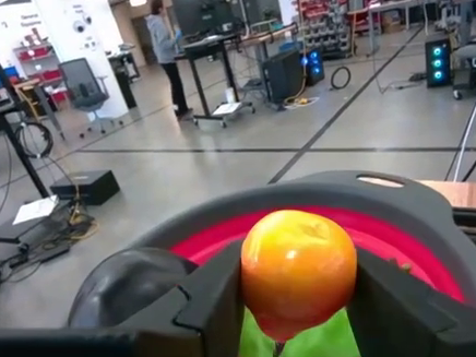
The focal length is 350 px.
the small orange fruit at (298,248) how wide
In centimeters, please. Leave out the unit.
3.1
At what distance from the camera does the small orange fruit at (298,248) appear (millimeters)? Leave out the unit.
86
